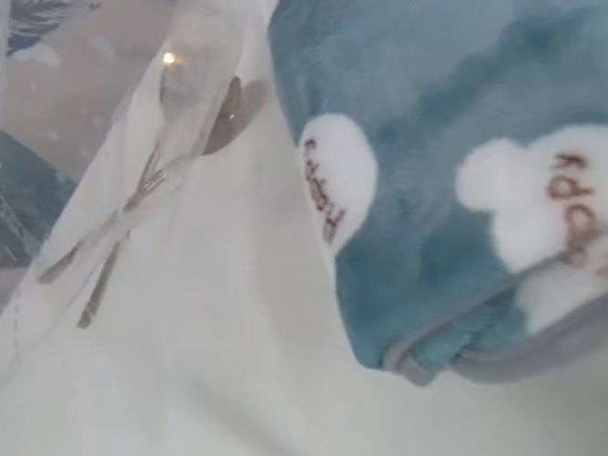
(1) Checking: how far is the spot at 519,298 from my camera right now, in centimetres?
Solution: Its depth is about 18.3 centimetres.
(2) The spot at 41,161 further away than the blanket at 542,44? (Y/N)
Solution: Y
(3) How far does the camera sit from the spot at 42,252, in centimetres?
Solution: Around 48.9 centimetres.
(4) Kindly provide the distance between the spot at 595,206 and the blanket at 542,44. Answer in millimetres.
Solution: Roughly 53 millimetres.
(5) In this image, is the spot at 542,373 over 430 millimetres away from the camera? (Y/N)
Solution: N
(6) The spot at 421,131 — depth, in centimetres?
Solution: It's 21.0 centimetres away.
